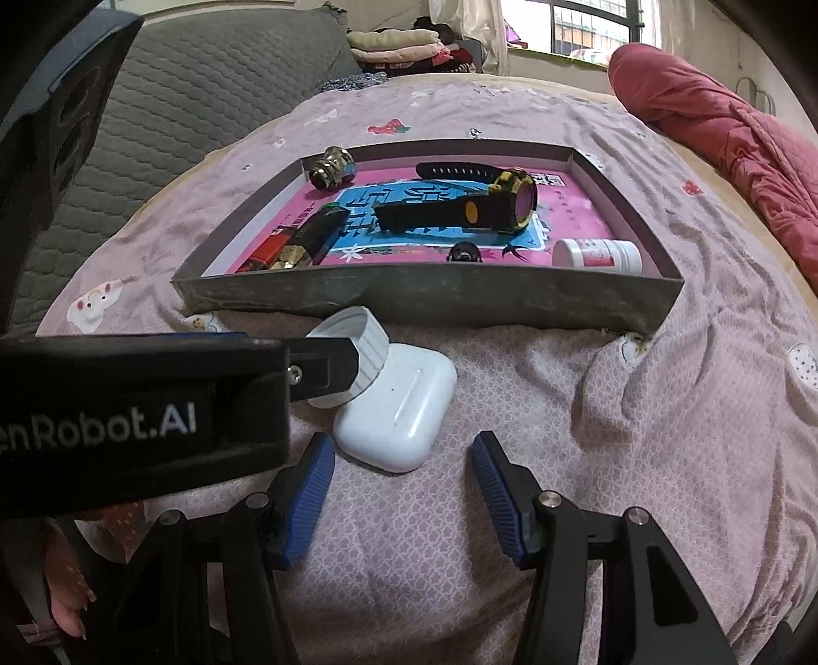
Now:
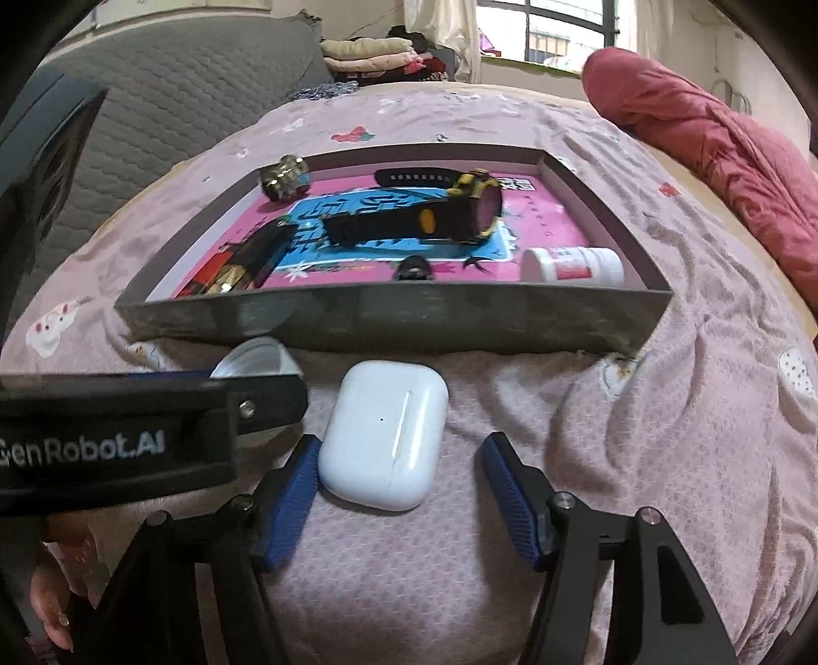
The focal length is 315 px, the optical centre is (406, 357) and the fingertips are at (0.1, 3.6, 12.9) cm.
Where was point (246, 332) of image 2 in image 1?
[309, 305]
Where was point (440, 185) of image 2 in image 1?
[478, 179]
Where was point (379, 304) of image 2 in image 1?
[434, 281]
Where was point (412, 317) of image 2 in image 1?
[463, 294]
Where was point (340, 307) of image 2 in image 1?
[397, 284]
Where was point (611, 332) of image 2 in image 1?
[629, 314]
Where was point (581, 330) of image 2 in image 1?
[604, 311]
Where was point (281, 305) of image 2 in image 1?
[341, 280]
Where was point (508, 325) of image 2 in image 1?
[542, 304]
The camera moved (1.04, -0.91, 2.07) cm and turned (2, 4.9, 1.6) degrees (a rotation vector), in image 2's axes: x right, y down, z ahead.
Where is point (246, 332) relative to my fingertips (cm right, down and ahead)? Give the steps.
Same point in image 1: (309, 305)
Lens distortion: too large to triangulate
Depth ≈ 13.5 cm
Right of the camera ≈ -7.5 cm
Down from the camera ≈ -1.2 cm
Offset = (right, down, depth) - fingertips = (-7.5, -1.2, 13.5) - (0.1, 3.6, 12.9) = (-7.6, -4.8, 0.6) cm
Between the fingers? no
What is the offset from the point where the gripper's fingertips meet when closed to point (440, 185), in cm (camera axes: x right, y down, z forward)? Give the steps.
Same point in image 1: (478, 179)
Lens distortion: too large to triangulate
Depth ≈ 21.4 cm
Right of the camera ≈ 2.6 cm
Down from the camera ≈ -13.2 cm
Offset = (right, down, depth) - fingertips = (2.6, -13.2, 21.4) - (0.1, 3.6, 12.9) = (2.5, -16.8, 8.5) cm
Between the fingers? no
